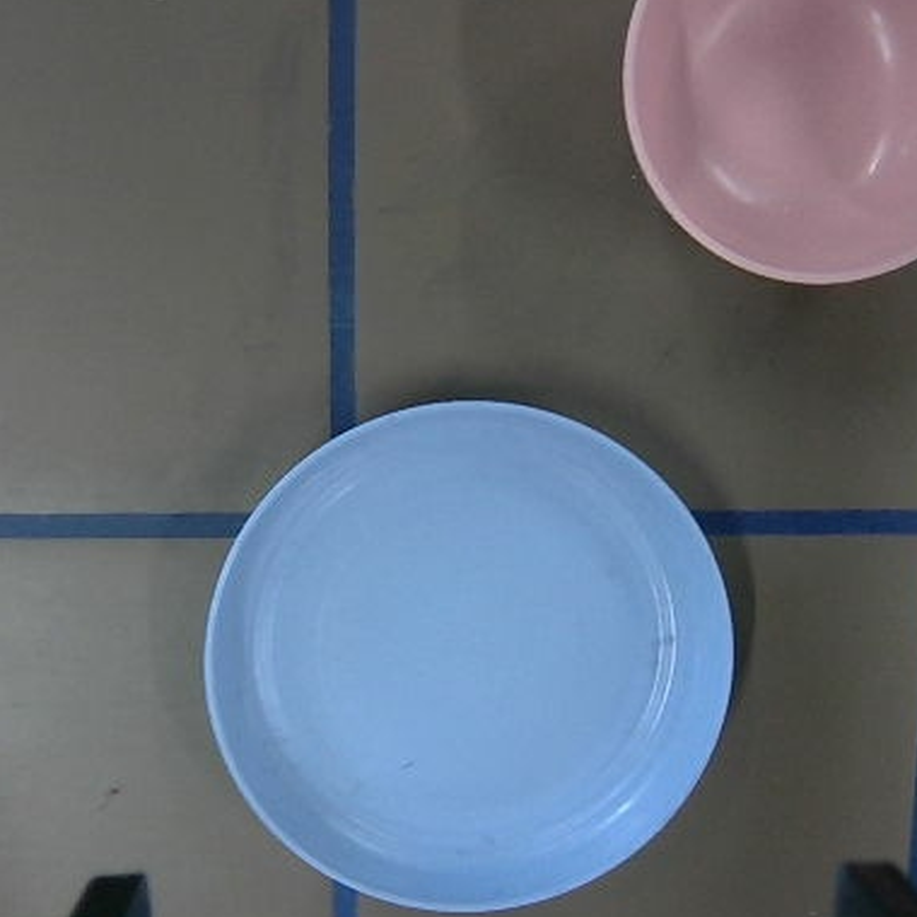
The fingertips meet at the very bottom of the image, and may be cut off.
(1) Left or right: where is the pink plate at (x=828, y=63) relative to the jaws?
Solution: right
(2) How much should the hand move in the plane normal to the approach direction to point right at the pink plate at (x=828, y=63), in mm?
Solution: 142 mm right, then 183 mm up
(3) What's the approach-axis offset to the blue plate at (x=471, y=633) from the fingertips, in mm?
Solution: about 285 mm
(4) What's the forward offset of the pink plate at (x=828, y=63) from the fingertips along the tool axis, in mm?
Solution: about 270 mm
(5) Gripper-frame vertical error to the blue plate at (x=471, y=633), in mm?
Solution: 32 mm down
